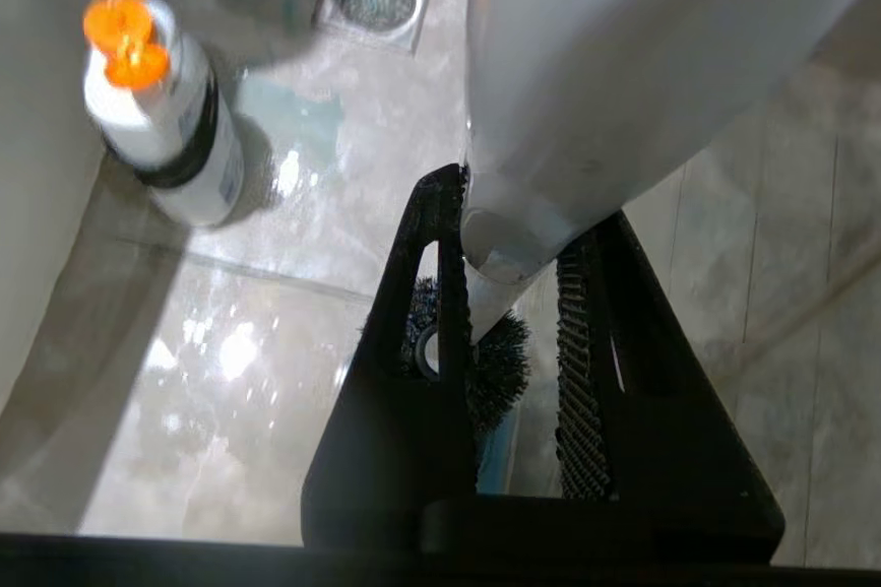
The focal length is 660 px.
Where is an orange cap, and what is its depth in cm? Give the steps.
Position in the image: (119, 19)
Edges: (102, 52), (153, 27)
Span in the image = √((153 - 102)² + (52 - 27)²) = 57 px
True span ≈ 2.7 cm
Distance from the camera = focal length × true span / span in the image = 660 × 2.7 / 57 = 31.3 cm
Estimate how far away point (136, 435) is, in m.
0.512
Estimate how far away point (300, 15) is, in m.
0.620
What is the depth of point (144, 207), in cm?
56.2
